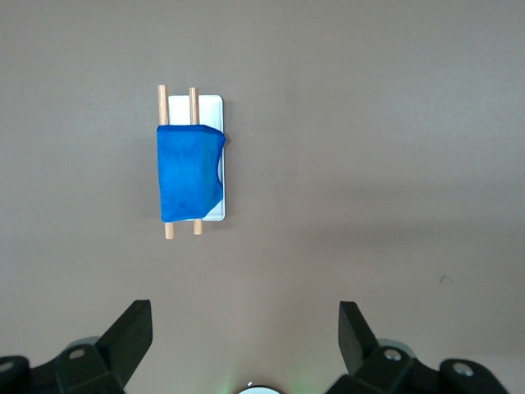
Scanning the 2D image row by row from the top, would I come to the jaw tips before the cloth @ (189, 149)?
no

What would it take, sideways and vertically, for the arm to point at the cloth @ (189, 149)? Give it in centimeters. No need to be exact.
11 cm to the left, 11 cm up

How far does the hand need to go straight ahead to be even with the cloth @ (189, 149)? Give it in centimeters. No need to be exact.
35 cm

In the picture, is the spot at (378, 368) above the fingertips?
no

